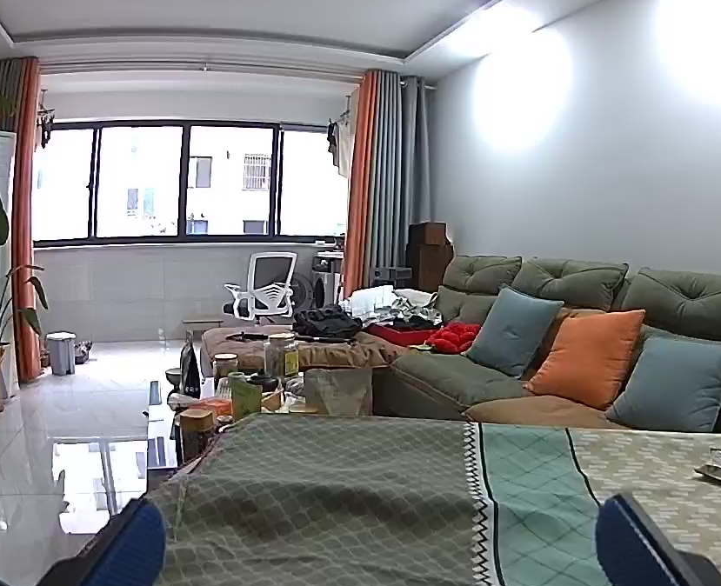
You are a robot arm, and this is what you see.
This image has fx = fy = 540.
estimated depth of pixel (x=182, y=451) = 3.8 ft
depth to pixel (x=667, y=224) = 6.7 ft
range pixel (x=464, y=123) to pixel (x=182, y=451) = 10.6 ft
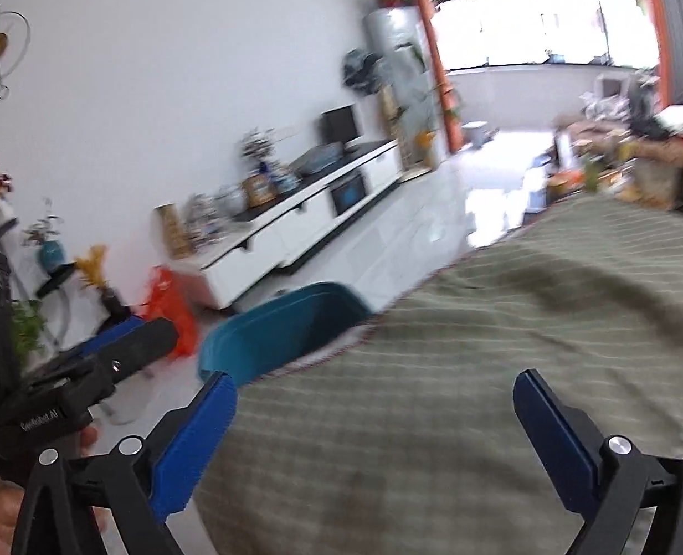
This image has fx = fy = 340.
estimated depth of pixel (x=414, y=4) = 8.6 ft
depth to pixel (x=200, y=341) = 5.2 ft
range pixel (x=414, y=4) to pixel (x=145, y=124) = 9.6 ft
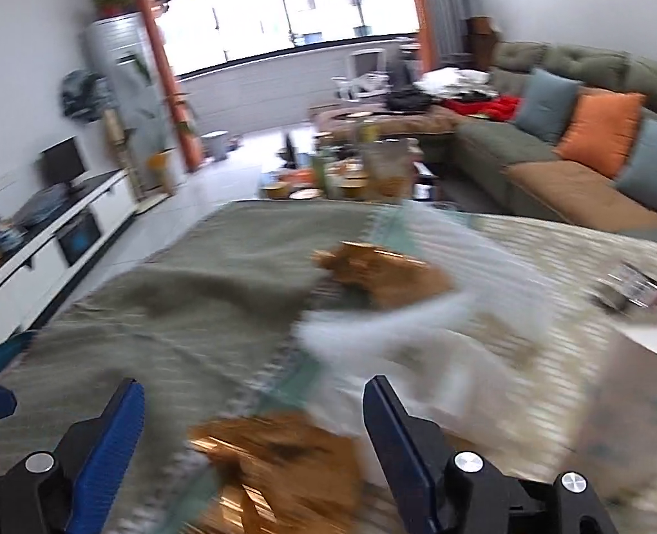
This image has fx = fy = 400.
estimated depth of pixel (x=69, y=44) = 8.0 ft
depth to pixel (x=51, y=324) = 1.0 ft
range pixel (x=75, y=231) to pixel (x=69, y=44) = 6.1 ft
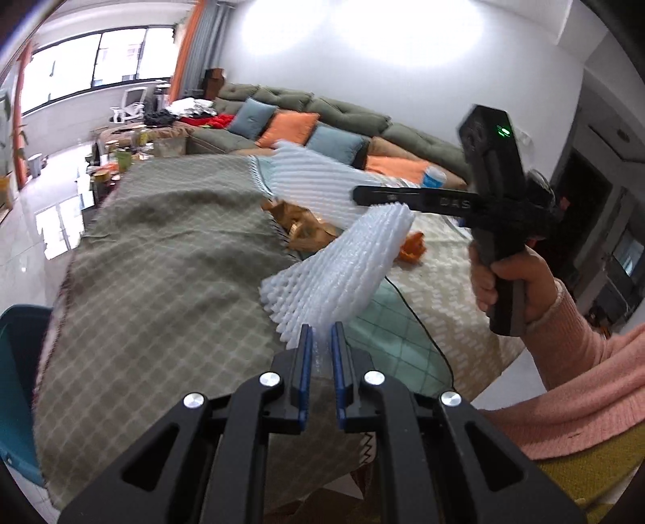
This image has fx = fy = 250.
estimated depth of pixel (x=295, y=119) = 5.6 ft
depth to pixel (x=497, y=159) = 0.5 ft
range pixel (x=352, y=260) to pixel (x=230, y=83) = 10.9 ft
